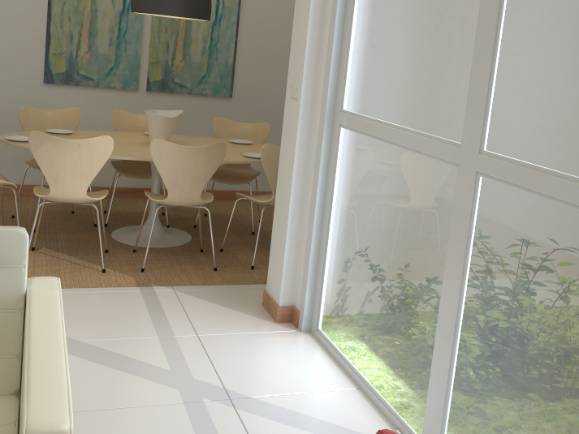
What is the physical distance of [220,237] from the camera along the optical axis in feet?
19.3

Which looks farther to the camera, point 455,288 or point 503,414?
point 455,288

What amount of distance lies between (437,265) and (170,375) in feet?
4.57

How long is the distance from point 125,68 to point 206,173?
2.24 meters

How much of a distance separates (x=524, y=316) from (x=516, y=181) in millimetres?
446

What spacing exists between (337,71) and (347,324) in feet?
4.34

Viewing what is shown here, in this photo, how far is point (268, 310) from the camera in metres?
4.35

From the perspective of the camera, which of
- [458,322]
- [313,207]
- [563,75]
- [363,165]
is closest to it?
[563,75]

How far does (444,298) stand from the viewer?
9.24ft

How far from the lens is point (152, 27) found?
21.5ft

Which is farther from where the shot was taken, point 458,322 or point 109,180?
point 109,180

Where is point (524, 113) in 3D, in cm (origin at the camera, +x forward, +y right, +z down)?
(237, 79, -34)

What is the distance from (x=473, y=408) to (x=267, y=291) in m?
1.94

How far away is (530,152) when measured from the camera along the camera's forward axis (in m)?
2.34

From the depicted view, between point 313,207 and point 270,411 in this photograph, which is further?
point 313,207

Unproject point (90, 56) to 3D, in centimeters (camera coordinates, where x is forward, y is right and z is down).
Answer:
(645, -180, -145)

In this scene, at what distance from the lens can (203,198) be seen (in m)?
5.13

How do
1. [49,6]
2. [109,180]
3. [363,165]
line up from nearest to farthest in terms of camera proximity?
[363,165], [49,6], [109,180]

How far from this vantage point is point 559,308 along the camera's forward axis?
2.23 meters

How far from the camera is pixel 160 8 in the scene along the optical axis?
16.5 feet

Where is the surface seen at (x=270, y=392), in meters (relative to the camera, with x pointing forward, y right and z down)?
(3.40, -0.09, 0.80)

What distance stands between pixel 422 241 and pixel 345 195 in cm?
81

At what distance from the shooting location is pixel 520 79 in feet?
7.82
